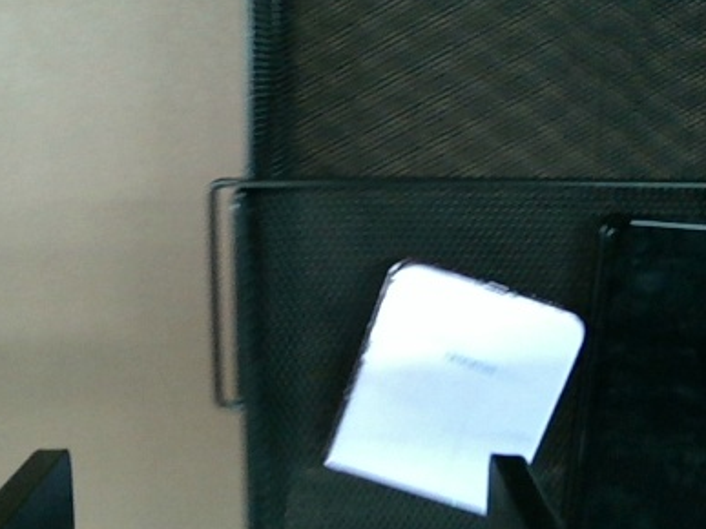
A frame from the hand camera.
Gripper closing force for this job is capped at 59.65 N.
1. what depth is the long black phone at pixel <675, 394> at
About 27.3 cm.
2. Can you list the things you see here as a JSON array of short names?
["black mesh tray", "wire handle", "pale phone-like object", "dark phone-like object", "gripper fingers", "beige surface"]
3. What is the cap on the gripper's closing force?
59.65 N
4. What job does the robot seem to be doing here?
Apparently picking up or placing a phone-like item in a tray
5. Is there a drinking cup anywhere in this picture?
No, there isn't one.
